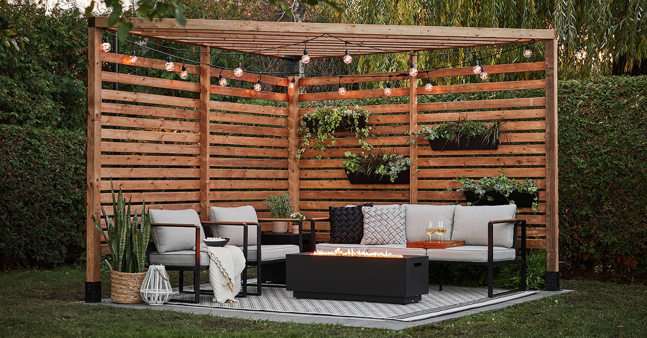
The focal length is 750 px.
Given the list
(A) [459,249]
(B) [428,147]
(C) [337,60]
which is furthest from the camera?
(C) [337,60]

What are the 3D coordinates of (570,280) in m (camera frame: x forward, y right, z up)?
(8.57, 2.82, -1.27)

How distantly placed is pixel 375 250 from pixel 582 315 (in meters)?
2.34

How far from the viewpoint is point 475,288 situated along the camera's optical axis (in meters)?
8.12

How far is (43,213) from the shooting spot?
922cm

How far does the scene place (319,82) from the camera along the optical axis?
965 centimetres

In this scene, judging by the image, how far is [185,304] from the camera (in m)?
6.84

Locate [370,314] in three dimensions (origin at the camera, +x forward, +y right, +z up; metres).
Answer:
(6.10, 0.38, -1.18)

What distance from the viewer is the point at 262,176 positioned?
9305mm

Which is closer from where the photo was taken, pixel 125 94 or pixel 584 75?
pixel 125 94

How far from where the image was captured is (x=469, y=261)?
7391mm

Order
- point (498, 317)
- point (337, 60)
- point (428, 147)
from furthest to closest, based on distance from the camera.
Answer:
point (337, 60) > point (428, 147) > point (498, 317)

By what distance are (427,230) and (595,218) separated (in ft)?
6.99

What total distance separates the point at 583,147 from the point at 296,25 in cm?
356

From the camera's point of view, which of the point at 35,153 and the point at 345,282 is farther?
the point at 35,153

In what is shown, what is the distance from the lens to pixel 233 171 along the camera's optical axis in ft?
29.3

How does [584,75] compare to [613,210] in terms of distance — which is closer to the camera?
[613,210]

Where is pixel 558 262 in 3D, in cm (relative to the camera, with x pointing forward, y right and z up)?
(848, 267, -107)

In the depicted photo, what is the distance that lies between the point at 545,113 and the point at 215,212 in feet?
12.1

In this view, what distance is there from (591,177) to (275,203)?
3616 millimetres

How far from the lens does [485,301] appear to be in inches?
275

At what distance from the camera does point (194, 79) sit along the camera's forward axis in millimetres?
12141

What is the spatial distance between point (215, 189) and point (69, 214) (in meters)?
2.19
